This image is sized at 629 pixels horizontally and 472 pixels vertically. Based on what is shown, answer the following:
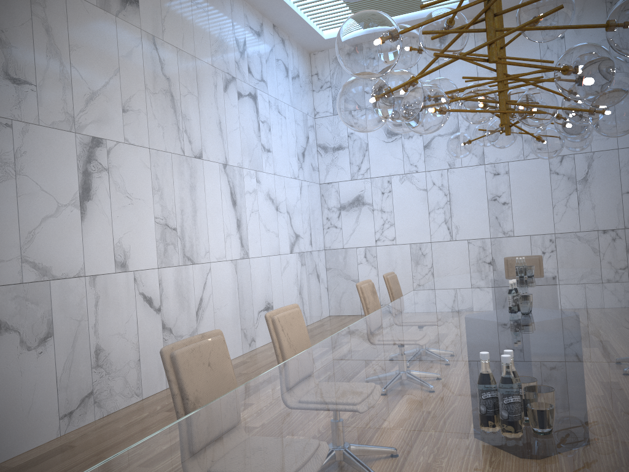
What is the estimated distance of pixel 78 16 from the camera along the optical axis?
16.0ft

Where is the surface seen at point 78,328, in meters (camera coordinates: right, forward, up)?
(-2.00, 4.60, -0.78)

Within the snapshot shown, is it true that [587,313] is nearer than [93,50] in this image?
Yes

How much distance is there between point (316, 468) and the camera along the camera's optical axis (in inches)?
52.7

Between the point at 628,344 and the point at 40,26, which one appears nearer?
the point at 628,344

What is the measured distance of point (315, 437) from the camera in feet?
5.07

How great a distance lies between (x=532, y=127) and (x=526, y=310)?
4.23ft

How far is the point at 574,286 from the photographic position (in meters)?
4.84

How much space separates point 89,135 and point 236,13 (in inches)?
146

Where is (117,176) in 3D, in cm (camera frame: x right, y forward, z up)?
(-188, 519, 57)

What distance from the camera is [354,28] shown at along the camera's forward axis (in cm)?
221

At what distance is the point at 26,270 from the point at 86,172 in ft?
3.52

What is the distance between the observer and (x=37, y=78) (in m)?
4.40

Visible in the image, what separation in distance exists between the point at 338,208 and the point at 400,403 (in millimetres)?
8459

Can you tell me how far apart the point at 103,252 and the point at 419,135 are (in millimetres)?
6314

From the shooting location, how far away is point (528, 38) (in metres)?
2.86

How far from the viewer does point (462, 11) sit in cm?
896

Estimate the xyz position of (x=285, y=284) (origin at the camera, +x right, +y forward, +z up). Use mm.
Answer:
(-449, 8563, -768)

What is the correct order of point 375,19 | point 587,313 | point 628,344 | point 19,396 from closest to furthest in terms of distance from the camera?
point 375,19, point 628,344, point 587,313, point 19,396

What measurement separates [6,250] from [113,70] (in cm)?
212

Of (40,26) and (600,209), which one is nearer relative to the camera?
(40,26)

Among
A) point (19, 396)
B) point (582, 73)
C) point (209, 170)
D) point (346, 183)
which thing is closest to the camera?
point (582, 73)

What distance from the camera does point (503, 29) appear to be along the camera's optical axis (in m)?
2.49
